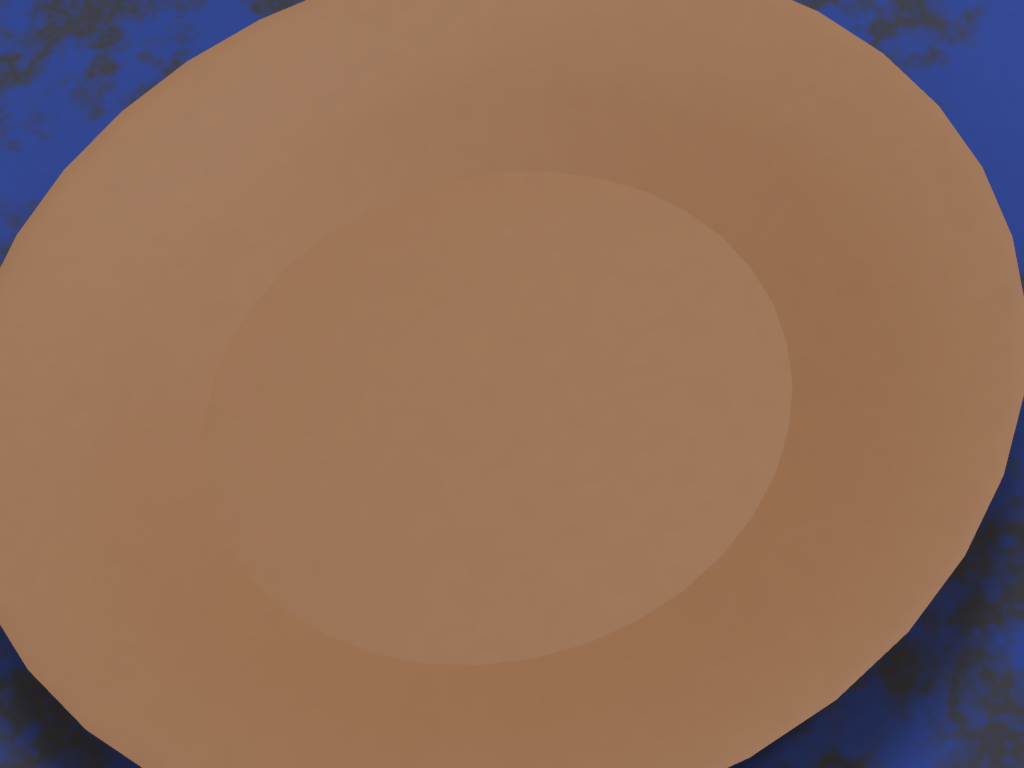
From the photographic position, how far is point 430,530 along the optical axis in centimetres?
45.8

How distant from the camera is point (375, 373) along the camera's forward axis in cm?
47.9

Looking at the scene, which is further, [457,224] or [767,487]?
[457,224]

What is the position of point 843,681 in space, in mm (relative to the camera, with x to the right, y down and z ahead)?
(50, 45, 410)

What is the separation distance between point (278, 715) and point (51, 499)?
0.060 metres

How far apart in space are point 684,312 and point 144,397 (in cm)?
9.6

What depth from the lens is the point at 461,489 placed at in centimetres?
46.2

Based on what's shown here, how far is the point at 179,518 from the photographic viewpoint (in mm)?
465

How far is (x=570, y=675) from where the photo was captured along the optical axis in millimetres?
434

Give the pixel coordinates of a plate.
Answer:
(499, 387)

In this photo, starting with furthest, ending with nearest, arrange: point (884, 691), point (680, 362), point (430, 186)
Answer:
point (430, 186) > point (680, 362) > point (884, 691)

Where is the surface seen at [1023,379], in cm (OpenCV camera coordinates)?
(8.1, -0.1, 43.6)

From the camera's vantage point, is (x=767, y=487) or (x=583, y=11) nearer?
(x=767, y=487)

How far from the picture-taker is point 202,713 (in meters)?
0.431

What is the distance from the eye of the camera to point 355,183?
1.646 ft

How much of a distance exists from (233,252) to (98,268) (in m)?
0.025

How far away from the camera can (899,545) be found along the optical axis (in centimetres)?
42.6

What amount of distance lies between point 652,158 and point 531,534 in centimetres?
8.0
